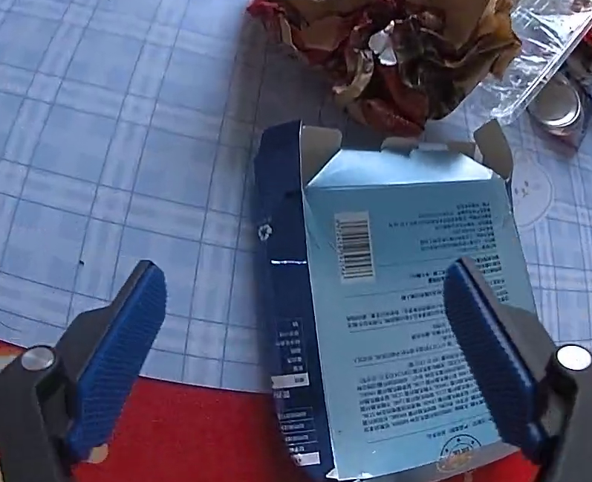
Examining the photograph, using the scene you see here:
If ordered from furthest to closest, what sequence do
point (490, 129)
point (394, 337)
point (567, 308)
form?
1. point (567, 308)
2. point (490, 129)
3. point (394, 337)

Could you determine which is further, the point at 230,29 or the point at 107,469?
the point at 230,29

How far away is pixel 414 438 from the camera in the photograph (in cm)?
18.2

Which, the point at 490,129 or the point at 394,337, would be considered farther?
the point at 490,129

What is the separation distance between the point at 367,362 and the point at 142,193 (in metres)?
0.12

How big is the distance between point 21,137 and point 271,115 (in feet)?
0.43

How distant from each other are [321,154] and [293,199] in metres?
0.03

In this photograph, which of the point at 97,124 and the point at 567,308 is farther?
the point at 567,308

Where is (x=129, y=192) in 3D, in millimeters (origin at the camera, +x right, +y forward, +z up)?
(-77, 201, 20)

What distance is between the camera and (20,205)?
181 mm

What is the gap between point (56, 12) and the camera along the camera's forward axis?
0.21m

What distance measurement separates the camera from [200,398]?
7.38 inches

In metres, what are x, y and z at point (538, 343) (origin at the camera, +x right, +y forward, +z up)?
(0.048, 0.081, -0.022)

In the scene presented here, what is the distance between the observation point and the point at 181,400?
185mm

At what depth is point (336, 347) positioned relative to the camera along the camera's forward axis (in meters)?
0.19

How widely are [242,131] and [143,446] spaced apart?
0.523 feet

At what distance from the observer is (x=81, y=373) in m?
0.08

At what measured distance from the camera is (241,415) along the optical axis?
0.19 metres

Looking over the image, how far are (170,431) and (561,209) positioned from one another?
0.942 ft

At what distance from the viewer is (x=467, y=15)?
8.30 inches

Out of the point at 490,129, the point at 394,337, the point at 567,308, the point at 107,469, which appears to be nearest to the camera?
the point at 107,469

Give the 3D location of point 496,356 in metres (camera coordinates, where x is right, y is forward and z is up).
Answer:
(0.040, 0.085, -0.025)

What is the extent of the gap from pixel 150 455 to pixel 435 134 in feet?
0.77
